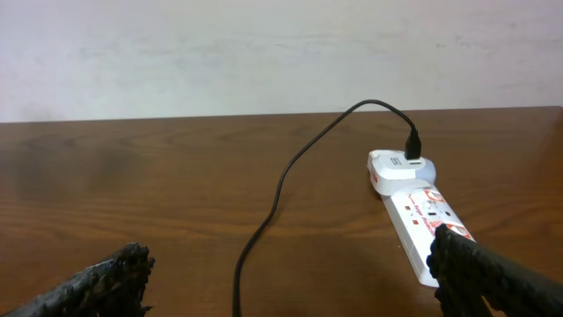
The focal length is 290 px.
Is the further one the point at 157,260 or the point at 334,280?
the point at 157,260

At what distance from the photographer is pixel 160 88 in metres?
0.60

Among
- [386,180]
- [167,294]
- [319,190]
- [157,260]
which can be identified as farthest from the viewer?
[319,190]

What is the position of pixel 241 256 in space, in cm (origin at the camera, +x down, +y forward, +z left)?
(10.4, 30.0, 3.9)

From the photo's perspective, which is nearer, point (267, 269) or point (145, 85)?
point (267, 269)

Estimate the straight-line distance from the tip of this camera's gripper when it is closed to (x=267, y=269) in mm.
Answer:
207

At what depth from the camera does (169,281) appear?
0.28 meters

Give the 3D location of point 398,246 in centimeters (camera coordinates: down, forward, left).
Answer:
(9.5, 30.3, -12.7)

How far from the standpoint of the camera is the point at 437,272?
85 mm

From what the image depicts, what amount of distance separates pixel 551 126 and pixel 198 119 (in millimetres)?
685

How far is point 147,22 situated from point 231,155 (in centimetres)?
30.8

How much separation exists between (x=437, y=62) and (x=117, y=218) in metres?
0.62

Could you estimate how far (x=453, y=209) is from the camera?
0.35m

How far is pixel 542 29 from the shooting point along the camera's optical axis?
52.4cm

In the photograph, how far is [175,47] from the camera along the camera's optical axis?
1.826 feet

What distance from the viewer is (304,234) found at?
1.064ft

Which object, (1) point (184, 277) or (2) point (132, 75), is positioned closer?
(1) point (184, 277)

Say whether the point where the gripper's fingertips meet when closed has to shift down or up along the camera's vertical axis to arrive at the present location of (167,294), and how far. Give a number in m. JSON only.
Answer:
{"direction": "down", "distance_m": 0.094}

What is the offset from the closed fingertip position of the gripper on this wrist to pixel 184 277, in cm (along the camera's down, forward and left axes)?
(8.5, 18.7, 9.4)

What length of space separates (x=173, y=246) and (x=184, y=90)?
383 millimetres

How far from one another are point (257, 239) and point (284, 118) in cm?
33.3

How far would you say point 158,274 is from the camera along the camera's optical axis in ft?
0.94

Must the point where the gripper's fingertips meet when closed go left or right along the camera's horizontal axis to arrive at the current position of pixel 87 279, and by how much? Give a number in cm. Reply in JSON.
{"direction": "left", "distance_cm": 4.9}

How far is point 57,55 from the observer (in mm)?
570

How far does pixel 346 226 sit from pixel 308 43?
0.37 meters

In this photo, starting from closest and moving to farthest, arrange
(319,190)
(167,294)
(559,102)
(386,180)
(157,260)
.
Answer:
(167,294) → (157,260) → (386,180) → (319,190) → (559,102)

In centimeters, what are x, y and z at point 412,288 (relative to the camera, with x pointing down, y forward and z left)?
(12.0, 26.0, -12.2)
